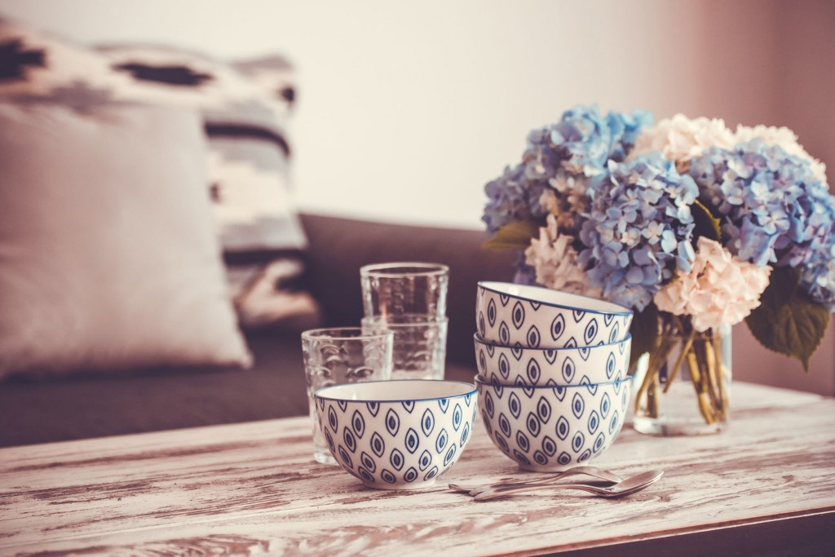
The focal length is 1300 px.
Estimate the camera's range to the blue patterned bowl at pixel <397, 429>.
Approximately 0.935 m
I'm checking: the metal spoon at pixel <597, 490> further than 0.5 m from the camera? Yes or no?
Yes
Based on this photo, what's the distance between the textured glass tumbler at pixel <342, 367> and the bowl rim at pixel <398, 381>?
Approximately 0.068 m
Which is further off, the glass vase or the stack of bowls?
The glass vase
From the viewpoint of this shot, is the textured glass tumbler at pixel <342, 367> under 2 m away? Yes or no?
Yes
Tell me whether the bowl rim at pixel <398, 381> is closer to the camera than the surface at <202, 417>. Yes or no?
Yes
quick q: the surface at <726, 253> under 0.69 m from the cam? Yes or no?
No
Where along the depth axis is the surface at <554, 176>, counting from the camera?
Approximately 1.147 m
